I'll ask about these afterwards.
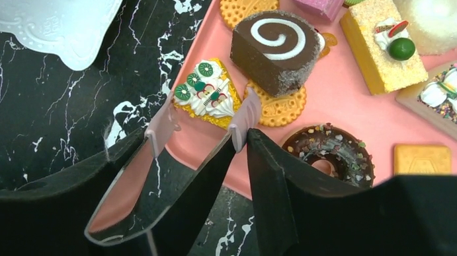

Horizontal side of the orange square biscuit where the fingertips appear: left
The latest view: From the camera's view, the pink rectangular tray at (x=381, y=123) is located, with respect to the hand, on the right.
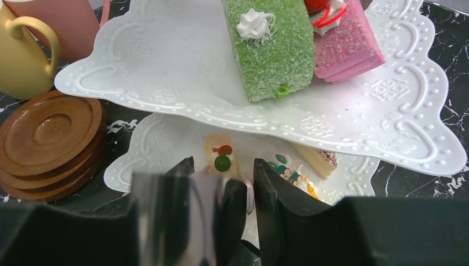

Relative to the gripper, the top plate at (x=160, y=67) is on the left.
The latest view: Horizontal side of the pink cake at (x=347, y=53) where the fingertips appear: left
